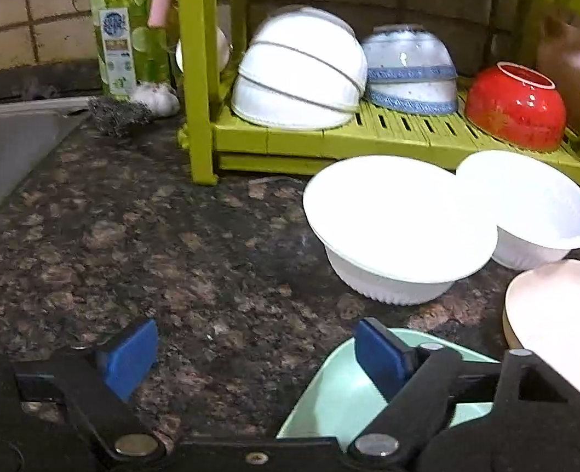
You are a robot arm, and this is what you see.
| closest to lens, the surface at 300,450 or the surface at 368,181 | the surface at 300,450 |
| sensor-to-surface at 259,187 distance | 38.4cm |
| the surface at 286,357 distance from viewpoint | 24.2cm |
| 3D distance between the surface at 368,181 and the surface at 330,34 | 14.4cm |
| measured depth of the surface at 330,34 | 33.7cm |
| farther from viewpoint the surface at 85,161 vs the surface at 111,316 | the surface at 85,161 |
